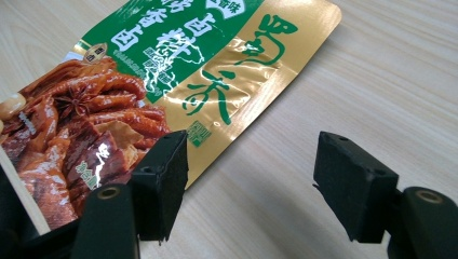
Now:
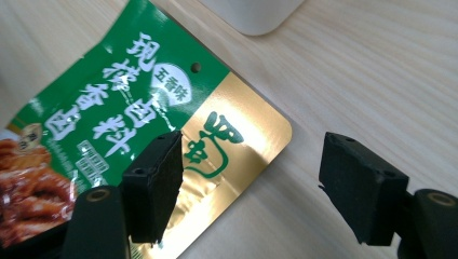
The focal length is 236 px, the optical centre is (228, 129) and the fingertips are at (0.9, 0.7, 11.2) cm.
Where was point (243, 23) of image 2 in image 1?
out of view
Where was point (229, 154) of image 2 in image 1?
[285, 43]
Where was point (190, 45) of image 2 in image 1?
out of view
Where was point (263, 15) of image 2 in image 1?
out of view
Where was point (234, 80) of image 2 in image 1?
out of view
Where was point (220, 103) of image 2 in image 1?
[273, 5]
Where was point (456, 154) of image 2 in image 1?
out of view
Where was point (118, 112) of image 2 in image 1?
[178, 26]
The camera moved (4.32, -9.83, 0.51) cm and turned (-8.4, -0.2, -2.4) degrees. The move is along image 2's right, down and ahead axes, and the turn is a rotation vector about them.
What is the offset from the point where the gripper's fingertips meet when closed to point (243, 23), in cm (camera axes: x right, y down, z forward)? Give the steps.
Same point in image 1: out of view, so can't triangulate
Depth by eye ≈ 15.6 cm
Right of the camera = (x - centre x) * depth / focal length = (243 - 228) * 15.6 / 236 = 1.0 cm
Down from the camera = (y - centre y) * depth / focal length = (23 - 129) * 15.6 / 236 = -7.0 cm
Offset = (right, down, depth) - fingertips = (1.0, -7.0, 15.6) - (0.9, 0.7, 11.2) = (0.1, -7.7, 4.4) cm
Between the fingers? no
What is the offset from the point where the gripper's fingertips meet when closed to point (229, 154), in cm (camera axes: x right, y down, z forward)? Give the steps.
Same point in image 1: (285, 43)
Lens distortion: small
Corrected for the turn = (285, 43) rotated by (8.4, 0.2, 2.4) degrees = (294, 4)
Parallax in y = 4 - 154 = -150 px
Pixels from centre = 4 - 129 = -125 px
Depth = (focal length * move down - pixels from centre * move ahead) / parallax = (236 * (-9.83) - (-125) * 0.51) / (-150) = (-2319.88 - (-63.75)) / (-150) = -2256.13 / (-150) = 15.0 cm
Right of the camera = (x - centre x) * depth / focal length = (229 - 228) * 15.0 / 236 = 0.1 cm
Down from the camera = (y - centre y) * depth / focal length = (154 - 129) * 15.0 / 236 = 1.6 cm
Offset = (right, down, depth) - fingertips = (0.1, 1.6, 15.0) - (0.9, 0.7, 11.2) = (-0.8, 0.9, 3.8) cm
Between the fingers? no
